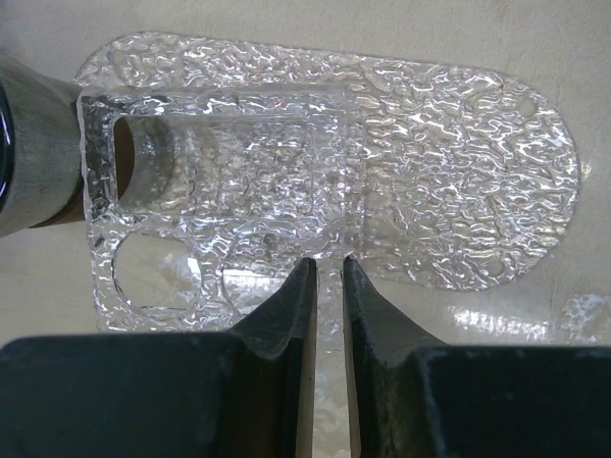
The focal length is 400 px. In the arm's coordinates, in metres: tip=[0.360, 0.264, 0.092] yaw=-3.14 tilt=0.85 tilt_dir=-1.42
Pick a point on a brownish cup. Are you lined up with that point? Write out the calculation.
Brownish cup: at (41, 162)
Spot straight below the gripper: (354, 246)
Error right in the image ≈ -0.097 m
Error up in the image ≈ 0.038 m
Image right, in the arm's axes = (cos(yaw), sin(yaw)) = (cos(-3.14), sin(-3.14)) = (-1.000, -0.002)
Image up, in the arm's axes = (-sin(yaw), cos(yaw)) = (0.002, -1.000)
Move = error right · image right + error up · image up = -0.097 · (-1.000, -0.002) + 0.038 · (0.002, -1.000) = (0.097, -0.038) m
New position = tip + move = (0.360, 0.264) + (0.097, -0.038) = (0.457, 0.226) m
Distance to move = √(0.097² + (-0.038)²) = 0.104 m
Lined up (within 0.02 m)? 0.104 ≥ 0.02, so no
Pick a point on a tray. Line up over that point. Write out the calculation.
Tray: at (428, 152)
Spot straight below the gripper: (354, 246)
Error right in the image ≈ 0.040 m
Error up in the image ≈ 0.051 m
Image right, in the arm's axes = (cos(yaw), sin(yaw)) = (cos(-3.14), sin(-3.14)) = (-1.000, -0.002)
Image up, in the arm's axes = (-sin(yaw), cos(yaw)) = (0.002, -1.000)
Move = error right · image right + error up · image up = 0.040 · (-1.000, -0.002) + 0.051 · (0.002, -1.000) = (-0.040, -0.051) m
New position = tip + move = (0.360, 0.264) + (-0.040, -0.051) = (0.320, 0.213) m
Distance to move = √((-0.040)² + (-0.051)²) = 0.065 m
Lined up already (within 0.02 m)? 0.065 ≥ 0.02, so no
